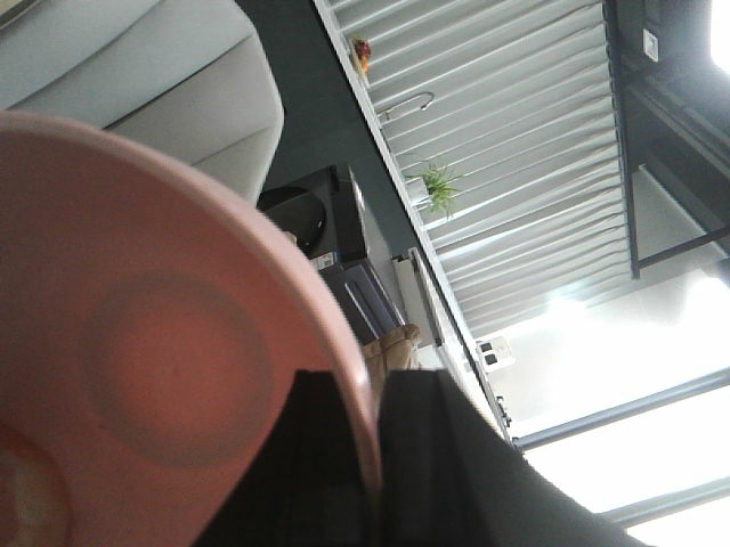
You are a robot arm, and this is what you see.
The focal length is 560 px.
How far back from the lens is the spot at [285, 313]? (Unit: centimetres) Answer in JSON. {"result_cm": 13.3}
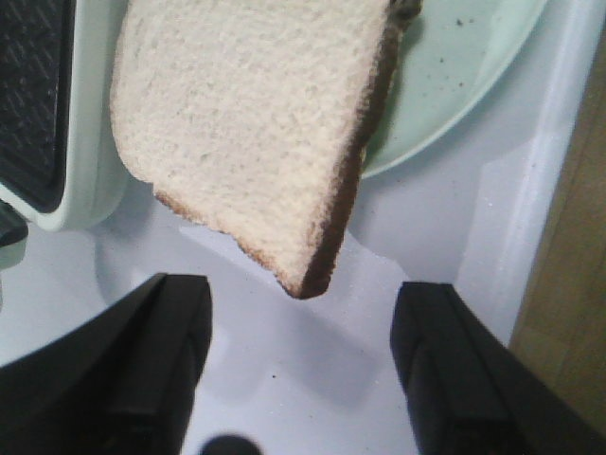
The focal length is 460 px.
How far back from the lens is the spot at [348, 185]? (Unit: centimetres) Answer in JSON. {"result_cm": 15.5}
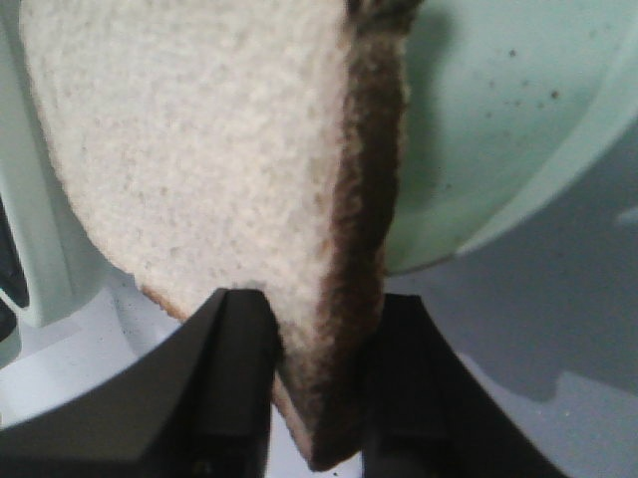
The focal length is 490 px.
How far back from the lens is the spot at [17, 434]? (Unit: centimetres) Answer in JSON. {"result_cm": 6.4}
